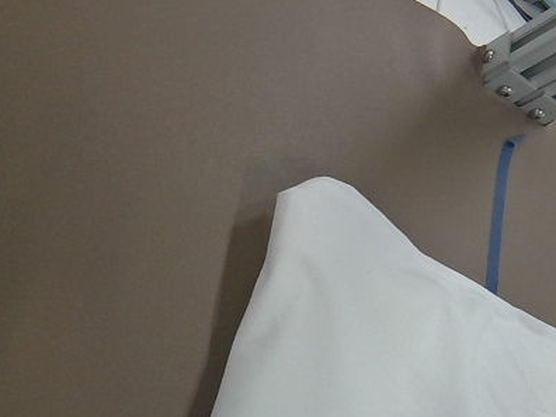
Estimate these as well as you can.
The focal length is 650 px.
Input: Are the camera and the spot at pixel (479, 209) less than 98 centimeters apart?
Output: yes
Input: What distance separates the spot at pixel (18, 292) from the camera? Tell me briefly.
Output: 24.7 centimeters from the camera.
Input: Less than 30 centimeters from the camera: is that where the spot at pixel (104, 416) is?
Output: yes
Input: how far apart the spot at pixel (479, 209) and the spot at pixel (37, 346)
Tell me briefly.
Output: About 26.5 centimeters apart.
